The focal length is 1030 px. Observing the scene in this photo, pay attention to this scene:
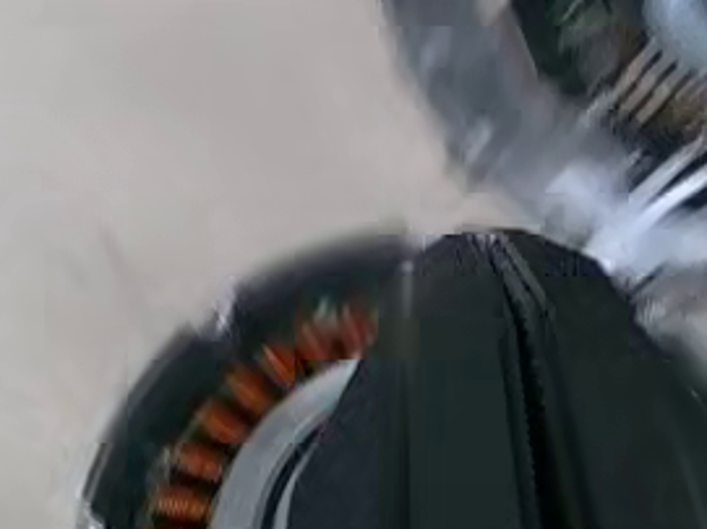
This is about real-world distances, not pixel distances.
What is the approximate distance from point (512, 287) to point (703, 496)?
0.03 m

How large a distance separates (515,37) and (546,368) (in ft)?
0.26

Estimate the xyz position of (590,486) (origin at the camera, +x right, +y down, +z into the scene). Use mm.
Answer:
(14, 13, 63)

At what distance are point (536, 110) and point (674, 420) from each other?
8.3 centimetres

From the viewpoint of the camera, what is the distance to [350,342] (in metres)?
0.16

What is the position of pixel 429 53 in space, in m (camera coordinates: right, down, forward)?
(0.011, -0.030, 0.146)

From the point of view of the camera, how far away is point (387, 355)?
3.06 inches

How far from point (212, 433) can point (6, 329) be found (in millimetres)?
56

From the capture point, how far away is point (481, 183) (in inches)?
6.10

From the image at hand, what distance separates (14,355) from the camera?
0.599 ft

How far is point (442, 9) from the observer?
0.463ft

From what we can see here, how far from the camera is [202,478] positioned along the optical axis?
14.6cm

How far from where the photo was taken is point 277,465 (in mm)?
145

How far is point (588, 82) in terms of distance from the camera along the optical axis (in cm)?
13.9

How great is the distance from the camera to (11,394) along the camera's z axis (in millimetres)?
178

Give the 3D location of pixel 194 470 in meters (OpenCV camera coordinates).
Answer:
(-0.022, 0.028, 0.146)
